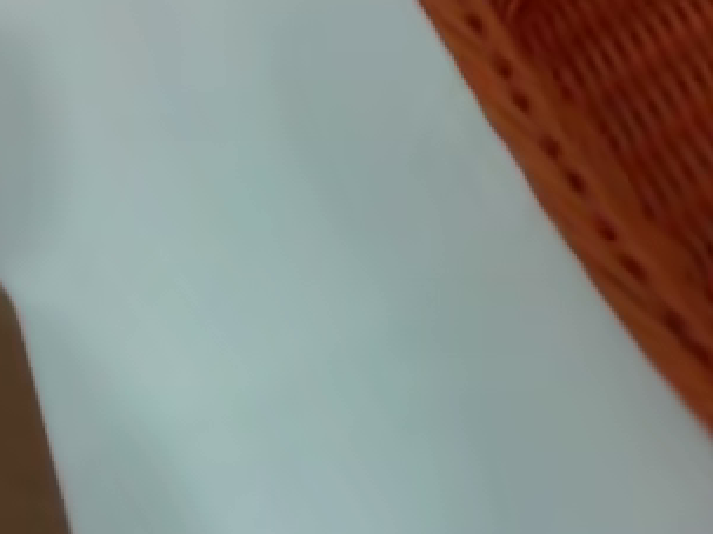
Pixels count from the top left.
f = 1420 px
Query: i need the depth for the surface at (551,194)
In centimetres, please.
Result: About 32.4 cm
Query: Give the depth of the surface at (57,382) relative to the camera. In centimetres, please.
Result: About 40.7 cm
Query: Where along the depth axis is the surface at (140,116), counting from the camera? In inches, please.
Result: About 17.8 in
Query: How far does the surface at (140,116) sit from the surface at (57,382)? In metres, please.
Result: About 0.093 m
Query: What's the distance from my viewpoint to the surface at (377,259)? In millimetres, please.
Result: About 414 mm
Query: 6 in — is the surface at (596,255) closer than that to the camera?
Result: No
